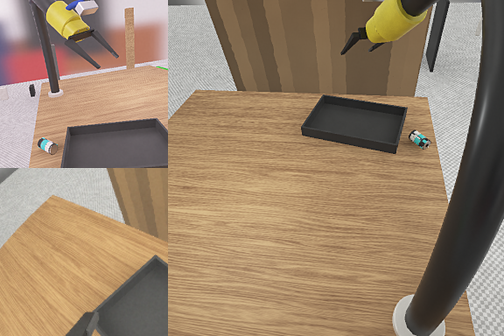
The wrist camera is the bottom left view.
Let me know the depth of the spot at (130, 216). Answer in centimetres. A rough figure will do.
around 112 cm
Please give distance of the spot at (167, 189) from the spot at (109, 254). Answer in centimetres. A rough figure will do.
around 45 cm
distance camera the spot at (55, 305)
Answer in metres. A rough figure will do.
around 0.47 m
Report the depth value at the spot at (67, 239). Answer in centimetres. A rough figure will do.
around 59 cm
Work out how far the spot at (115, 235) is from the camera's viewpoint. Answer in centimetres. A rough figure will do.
around 52 cm
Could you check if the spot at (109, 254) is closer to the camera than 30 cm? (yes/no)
no
